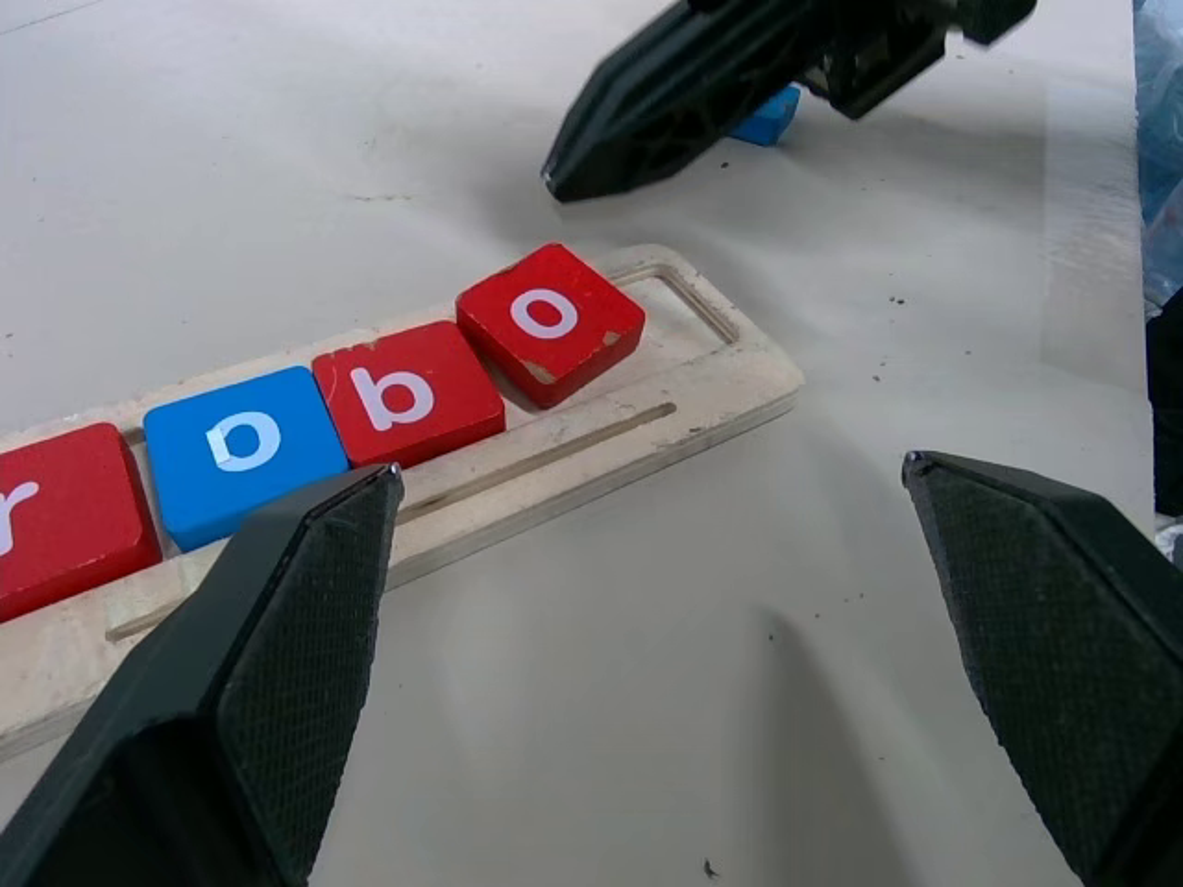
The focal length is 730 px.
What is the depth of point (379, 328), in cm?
16.3
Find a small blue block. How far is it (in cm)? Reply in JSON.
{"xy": [231, 448], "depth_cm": 13.0}
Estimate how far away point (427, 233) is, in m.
0.19
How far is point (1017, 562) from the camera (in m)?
0.08
